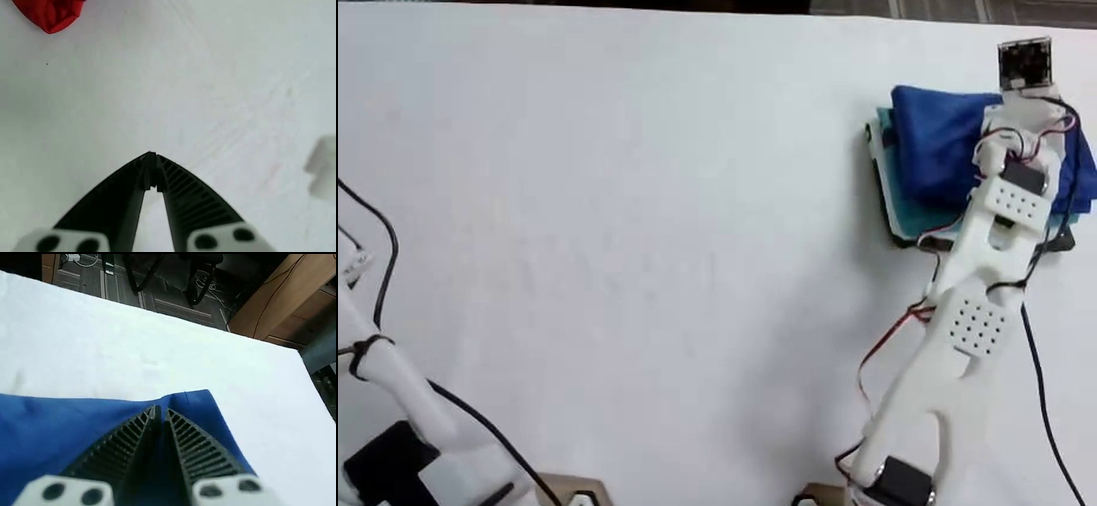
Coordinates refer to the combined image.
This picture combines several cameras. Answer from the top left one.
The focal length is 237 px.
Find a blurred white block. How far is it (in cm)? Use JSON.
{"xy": [322, 167], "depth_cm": 23.9}
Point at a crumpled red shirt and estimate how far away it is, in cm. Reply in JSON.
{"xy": [49, 13], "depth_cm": 18.8}
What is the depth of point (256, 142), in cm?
23.1
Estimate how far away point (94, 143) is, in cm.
22.3
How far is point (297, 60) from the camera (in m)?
0.222
